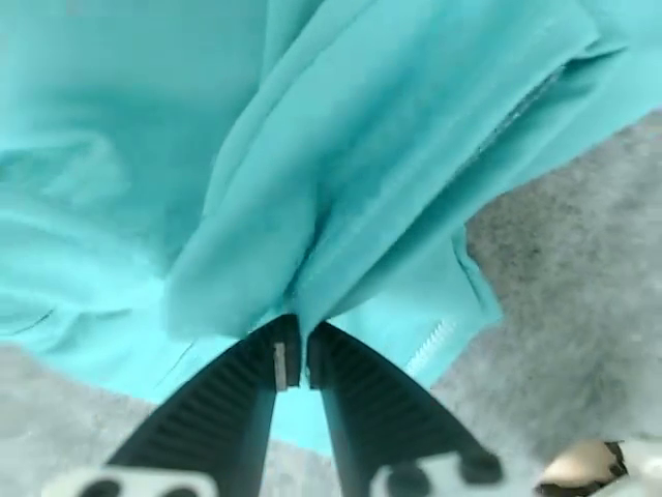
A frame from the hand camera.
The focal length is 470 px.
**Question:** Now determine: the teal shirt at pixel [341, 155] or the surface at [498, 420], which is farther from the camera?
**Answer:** surface at [498, 420]

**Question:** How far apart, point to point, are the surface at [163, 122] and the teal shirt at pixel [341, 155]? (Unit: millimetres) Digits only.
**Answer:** 55

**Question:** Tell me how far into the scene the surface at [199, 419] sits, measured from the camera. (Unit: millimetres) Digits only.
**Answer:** 91

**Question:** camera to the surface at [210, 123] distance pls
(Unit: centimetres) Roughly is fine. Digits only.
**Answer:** 15

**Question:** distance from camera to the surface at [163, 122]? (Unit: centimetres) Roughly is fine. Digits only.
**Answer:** 14

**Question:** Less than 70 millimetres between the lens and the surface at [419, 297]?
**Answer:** no

